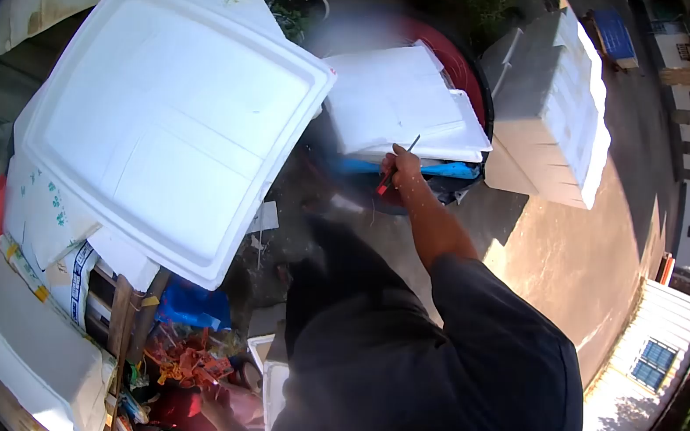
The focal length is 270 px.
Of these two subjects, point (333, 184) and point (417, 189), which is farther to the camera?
point (333, 184)

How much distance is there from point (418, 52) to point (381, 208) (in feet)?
1.85

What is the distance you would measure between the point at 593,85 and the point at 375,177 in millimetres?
1295

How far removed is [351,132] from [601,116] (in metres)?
1.19

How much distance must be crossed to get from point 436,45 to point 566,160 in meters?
0.66

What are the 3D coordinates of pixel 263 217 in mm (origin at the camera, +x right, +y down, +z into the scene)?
(-383, 8, 1228)

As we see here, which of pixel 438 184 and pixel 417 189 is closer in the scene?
pixel 417 189

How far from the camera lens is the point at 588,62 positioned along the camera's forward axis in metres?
0.79

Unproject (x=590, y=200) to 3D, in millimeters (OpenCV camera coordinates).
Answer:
(1065, -63, 804)

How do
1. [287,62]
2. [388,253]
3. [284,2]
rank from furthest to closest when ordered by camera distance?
[388,253], [284,2], [287,62]

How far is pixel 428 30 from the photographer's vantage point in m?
0.87

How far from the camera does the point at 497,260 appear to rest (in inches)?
64.81

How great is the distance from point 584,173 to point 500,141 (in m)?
0.40

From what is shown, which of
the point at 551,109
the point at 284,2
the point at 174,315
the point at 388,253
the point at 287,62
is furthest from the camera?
the point at 388,253

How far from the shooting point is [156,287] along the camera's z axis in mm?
537

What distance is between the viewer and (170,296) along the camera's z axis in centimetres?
55.8

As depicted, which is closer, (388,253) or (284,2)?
(284,2)

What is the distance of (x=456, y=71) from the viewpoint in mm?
853

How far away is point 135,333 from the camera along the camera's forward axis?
54.4 cm

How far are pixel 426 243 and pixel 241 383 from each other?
1288mm

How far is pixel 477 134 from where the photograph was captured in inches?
29.71

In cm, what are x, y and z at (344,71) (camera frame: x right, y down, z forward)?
(-0.5, -43.4, 72.8)

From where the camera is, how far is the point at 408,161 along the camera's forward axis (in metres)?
0.61
